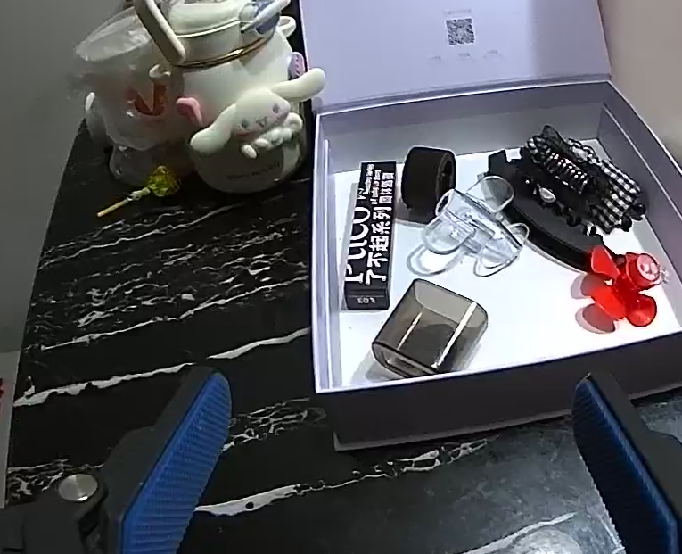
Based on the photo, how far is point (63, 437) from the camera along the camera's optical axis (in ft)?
0.992

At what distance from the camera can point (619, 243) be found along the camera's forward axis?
32.1 cm

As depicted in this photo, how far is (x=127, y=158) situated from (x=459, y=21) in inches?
11.22

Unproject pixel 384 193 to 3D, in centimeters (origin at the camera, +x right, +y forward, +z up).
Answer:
(2.9, 35.9, 5.5)

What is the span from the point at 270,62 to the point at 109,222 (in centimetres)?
19.8

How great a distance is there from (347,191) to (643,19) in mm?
252

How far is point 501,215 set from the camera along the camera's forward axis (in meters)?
0.354

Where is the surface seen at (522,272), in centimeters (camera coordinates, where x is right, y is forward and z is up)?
(11.1, 32.2, 0.2)

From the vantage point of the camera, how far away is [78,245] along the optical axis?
420 mm

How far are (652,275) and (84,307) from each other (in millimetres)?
377

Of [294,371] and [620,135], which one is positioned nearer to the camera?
[294,371]

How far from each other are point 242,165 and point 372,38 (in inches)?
5.06

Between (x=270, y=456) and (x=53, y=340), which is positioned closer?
(x=270, y=456)

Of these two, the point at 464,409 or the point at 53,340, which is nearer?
the point at 464,409

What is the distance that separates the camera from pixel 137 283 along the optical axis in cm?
37.9

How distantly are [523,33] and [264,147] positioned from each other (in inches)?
7.98

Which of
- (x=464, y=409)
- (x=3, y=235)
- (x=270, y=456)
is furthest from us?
(x=3, y=235)

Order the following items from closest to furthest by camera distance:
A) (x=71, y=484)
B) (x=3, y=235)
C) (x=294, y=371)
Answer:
(x=71, y=484), (x=294, y=371), (x=3, y=235)

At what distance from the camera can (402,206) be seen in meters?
0.377

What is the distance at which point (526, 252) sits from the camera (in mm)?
332

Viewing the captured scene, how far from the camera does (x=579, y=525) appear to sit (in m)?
0.222

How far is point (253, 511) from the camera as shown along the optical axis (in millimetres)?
258

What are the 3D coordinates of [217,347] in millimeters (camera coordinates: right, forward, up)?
(-77, 331, -44)
